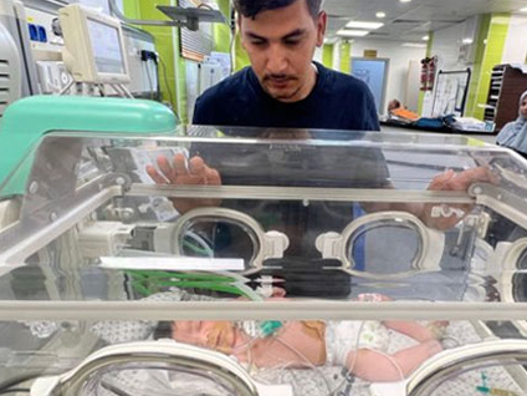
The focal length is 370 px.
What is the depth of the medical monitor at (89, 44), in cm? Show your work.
Endpoints: (88, 6), (88, 83)
Actual size ~ 18.6 cm
Size in the image = 83 - 6 = 77 px
Depth = focal length * actual size / size in the image = 370 * 18.6 / 77 = 89.4 cm
